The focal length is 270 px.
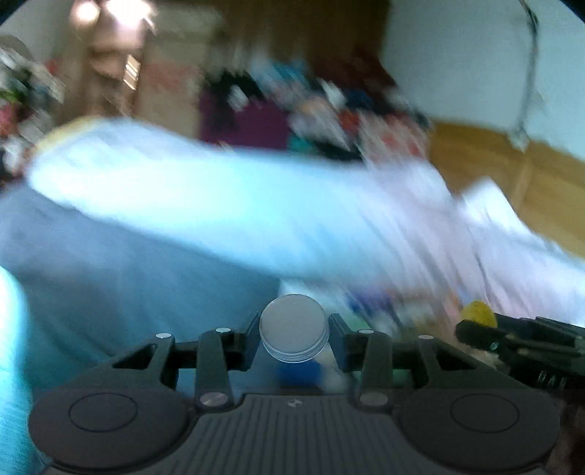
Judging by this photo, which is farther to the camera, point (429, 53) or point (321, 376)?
point (429, 53)

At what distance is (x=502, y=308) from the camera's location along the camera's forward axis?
45.3cm

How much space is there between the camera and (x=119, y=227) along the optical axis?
1.654ft

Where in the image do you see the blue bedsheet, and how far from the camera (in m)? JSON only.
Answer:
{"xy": [128, 285], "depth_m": 0.362}

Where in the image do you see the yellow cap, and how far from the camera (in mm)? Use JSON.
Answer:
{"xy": [477, 313], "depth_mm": 220}

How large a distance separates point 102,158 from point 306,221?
62.7 centimetres

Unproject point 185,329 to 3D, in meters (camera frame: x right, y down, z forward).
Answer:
(-0.145, 0.096, 0.323)

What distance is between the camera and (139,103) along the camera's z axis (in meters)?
1.316

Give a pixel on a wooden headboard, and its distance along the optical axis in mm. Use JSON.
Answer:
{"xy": [512, 171], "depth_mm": 911}

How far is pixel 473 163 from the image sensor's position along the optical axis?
1.122 metres

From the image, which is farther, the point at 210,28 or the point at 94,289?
the point at 210,28

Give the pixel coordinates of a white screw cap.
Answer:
[293,327]

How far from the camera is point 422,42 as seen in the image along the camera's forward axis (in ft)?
4.513

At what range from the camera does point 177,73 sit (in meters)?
1.321

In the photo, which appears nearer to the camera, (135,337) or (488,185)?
(135,337)

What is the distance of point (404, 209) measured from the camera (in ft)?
1.818

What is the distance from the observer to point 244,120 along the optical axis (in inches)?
59.59

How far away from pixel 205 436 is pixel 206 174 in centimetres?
52.9

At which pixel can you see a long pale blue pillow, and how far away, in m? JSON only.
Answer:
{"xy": [219, 204], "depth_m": 0.502}

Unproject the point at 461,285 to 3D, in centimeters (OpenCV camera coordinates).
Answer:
(32.9, 6.2, 48.4)

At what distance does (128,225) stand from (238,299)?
323mm

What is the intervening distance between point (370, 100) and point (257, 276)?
1.636 meters
